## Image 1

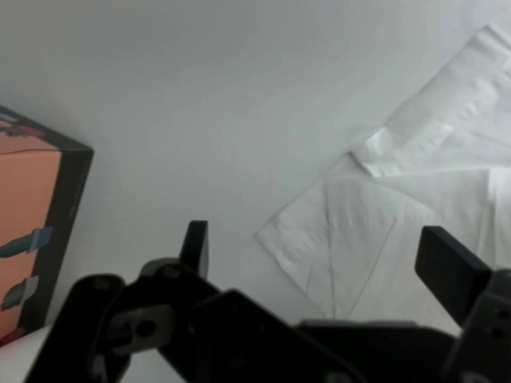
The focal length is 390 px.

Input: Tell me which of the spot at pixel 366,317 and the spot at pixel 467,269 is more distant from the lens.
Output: spot at pixel 366,317
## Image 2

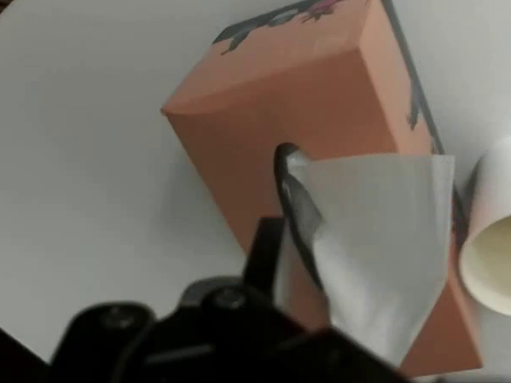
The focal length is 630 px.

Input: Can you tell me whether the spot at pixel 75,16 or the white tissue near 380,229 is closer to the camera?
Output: white tissue near 380,229
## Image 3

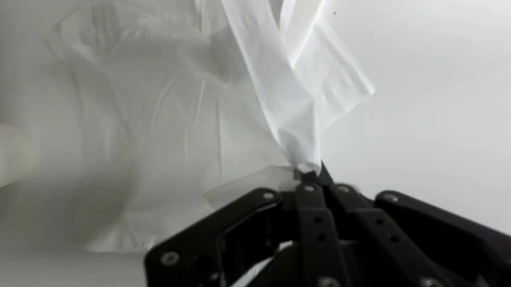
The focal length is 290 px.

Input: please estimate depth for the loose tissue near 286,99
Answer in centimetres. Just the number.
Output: 17.3
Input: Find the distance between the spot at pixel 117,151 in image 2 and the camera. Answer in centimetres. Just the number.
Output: 52.8
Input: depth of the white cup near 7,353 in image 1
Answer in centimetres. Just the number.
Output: 25.2
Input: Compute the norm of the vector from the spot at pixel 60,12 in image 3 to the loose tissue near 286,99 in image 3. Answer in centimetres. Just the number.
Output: 23.7
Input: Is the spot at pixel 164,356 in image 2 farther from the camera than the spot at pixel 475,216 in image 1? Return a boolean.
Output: false
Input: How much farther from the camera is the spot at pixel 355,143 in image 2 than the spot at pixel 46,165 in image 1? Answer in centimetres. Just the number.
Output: 6.1
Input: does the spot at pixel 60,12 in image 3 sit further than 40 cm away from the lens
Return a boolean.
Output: false
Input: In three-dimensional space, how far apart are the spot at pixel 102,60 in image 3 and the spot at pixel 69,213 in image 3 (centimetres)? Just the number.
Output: 15.6
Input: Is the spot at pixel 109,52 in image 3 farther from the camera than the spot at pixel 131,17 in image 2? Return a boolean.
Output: false
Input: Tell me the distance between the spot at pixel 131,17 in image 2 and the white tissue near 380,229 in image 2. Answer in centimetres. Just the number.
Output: 25.7
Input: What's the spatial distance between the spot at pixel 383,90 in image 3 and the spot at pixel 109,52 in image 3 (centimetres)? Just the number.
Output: 23.6
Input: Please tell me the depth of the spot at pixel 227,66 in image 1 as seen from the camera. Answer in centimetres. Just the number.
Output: 27.7
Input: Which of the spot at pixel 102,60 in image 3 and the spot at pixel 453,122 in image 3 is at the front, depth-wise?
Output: spot at pixel 453,122 in image 3
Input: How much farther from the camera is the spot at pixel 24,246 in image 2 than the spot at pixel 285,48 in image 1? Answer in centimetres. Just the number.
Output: 35.3
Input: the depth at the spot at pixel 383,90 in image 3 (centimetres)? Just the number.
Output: 23.0
